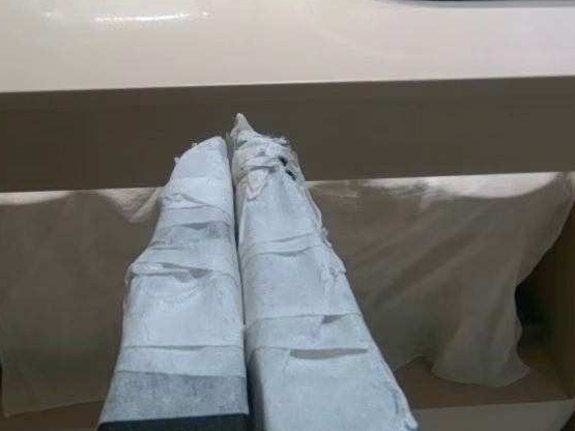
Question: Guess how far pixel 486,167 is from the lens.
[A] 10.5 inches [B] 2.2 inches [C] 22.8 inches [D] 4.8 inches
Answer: [C]

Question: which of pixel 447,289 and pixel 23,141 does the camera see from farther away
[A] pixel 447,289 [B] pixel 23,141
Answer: [A]

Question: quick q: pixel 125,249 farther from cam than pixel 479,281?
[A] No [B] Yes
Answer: [A]

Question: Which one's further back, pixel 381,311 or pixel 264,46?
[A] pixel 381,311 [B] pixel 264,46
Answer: [A]

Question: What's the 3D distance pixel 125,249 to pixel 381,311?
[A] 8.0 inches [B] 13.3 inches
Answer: [B]

